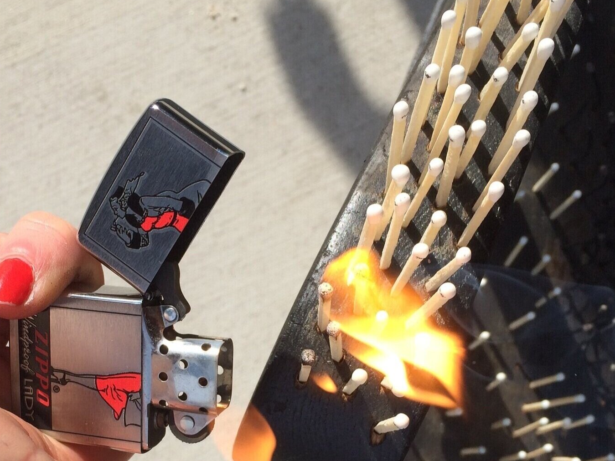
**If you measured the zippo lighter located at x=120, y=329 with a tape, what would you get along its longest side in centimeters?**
8.9 centimeters

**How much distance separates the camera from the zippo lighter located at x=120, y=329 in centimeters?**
23.7 centimeters

